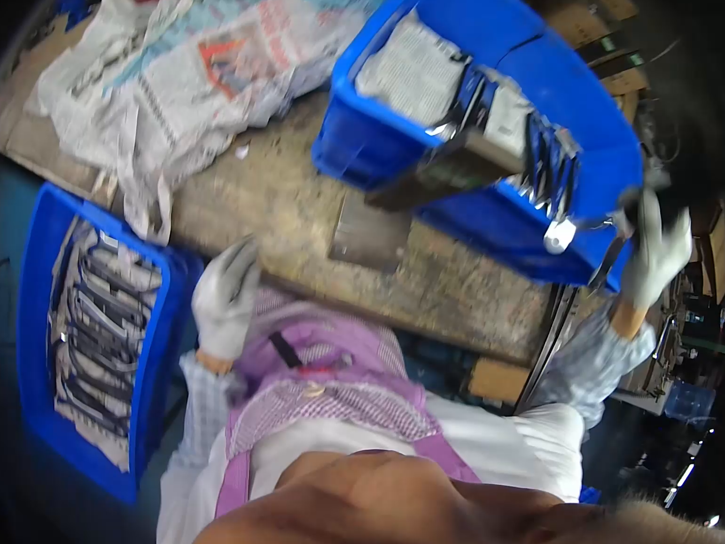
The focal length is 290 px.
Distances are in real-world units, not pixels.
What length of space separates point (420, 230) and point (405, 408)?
0.266m

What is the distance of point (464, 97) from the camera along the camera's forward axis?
1.188 ft

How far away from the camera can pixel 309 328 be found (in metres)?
0.500

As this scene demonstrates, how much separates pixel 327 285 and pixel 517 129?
408mm

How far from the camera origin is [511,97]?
1.402 feet

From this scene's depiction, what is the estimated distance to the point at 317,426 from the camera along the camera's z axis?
26.4 centimetres

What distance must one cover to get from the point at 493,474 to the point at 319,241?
1.120ft

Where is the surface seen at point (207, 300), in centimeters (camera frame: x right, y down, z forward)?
(-16.6, 2.8, 27.7)

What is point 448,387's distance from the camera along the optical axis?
4.055 ft

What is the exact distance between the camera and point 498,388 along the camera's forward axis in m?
0.809

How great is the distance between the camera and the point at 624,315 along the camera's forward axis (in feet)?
0.674

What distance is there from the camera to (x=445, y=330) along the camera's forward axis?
1.499 ft

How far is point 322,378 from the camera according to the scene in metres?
0.318

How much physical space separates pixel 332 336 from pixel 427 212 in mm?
264

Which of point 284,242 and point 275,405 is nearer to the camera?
point 275,405

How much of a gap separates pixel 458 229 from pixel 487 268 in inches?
3.84

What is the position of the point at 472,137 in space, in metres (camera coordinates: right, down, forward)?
(0.066, -0.084, 0.157)

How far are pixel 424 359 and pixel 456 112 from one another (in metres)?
1.127

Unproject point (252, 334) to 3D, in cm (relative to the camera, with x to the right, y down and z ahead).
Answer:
(-21.0, 11.5, 51.3)
